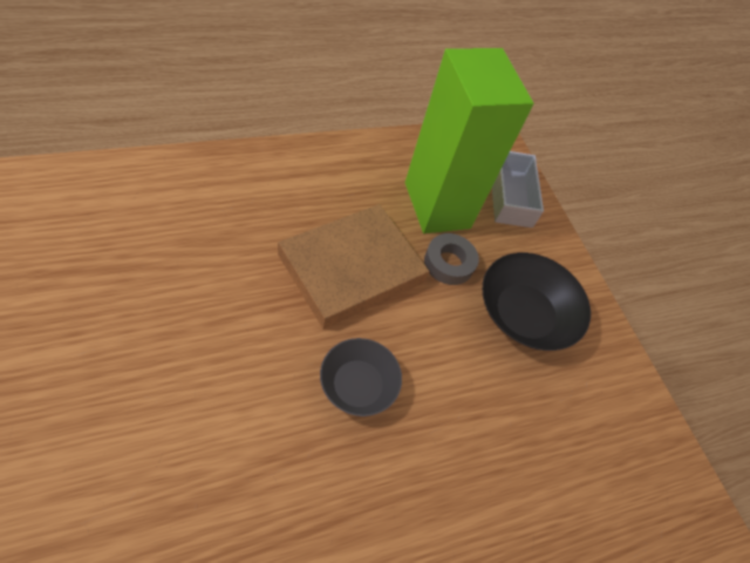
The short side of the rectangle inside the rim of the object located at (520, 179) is 4.7 cm.
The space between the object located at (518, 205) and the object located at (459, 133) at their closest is 3.7 cm.
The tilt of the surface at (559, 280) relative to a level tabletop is 46 degrees.
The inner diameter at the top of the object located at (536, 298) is 12.5 cm.
